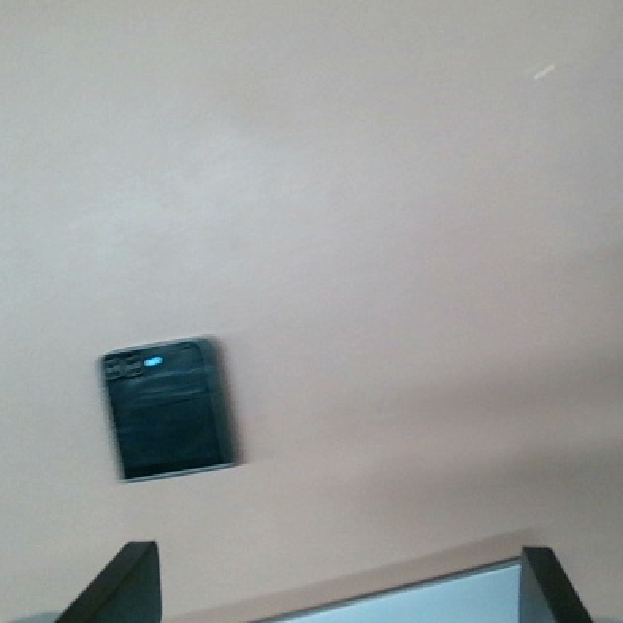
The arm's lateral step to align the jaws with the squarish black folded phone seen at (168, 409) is 0.13 metres to the left.
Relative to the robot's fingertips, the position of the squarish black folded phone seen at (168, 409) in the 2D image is higher.
